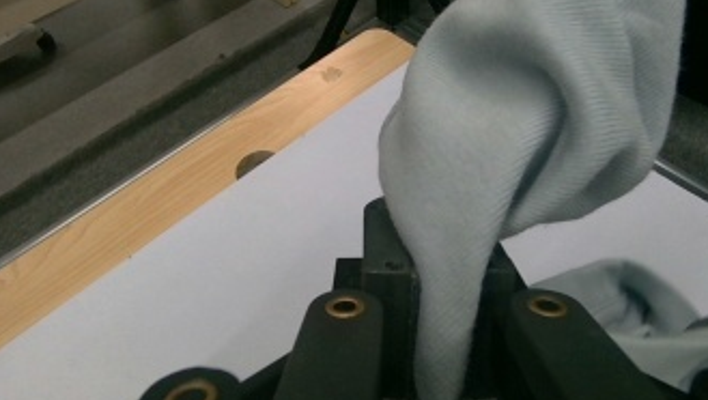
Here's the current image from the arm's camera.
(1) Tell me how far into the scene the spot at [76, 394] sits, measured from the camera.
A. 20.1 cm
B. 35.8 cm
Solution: B. 35.8 cm
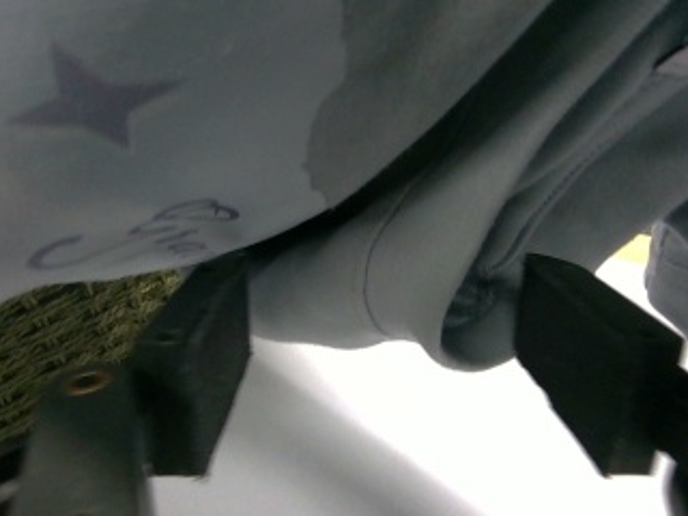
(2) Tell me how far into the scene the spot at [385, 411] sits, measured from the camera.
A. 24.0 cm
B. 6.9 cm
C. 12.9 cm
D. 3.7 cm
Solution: A. 24.0 cm
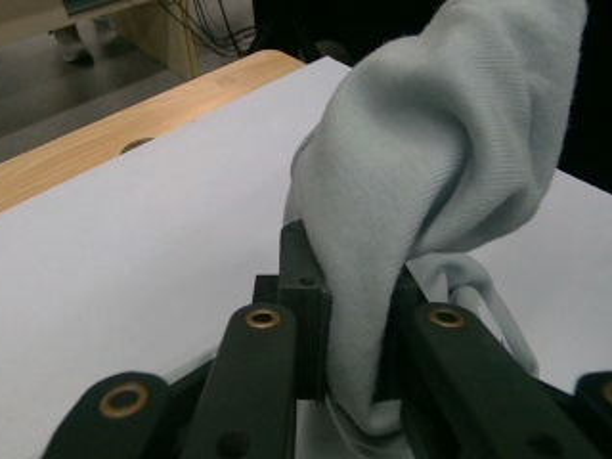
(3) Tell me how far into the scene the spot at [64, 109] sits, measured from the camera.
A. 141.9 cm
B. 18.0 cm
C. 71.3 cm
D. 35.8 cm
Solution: A. 141.9 cm
